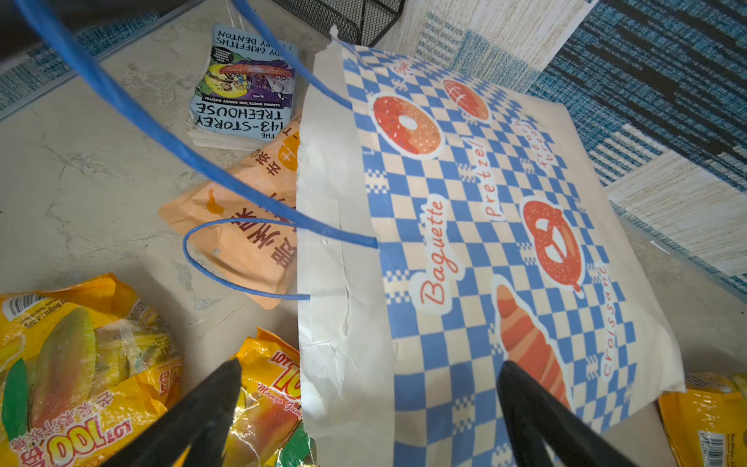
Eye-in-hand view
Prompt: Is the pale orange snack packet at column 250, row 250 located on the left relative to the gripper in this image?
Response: yes

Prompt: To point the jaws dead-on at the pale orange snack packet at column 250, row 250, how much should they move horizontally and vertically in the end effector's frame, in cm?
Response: 12.9 centimeters left / 6.3 centimeters down

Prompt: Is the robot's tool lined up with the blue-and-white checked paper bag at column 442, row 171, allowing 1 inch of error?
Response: no

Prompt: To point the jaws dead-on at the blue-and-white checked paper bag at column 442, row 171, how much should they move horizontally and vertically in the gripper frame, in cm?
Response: 4.3 centimeters right / 4.9 centimeters up

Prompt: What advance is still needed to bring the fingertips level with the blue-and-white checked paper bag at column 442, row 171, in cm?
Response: 8.3 centimeters

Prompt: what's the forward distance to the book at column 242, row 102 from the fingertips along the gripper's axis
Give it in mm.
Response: 360 millimeters

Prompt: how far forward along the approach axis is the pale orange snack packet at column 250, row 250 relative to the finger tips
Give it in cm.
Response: 19.2 centimeters

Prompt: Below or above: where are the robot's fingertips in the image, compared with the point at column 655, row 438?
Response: above

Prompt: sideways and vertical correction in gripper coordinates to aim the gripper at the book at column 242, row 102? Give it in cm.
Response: 18.0 centimeters left / 7.1 centimeters up

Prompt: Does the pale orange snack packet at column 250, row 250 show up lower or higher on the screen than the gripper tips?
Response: higher

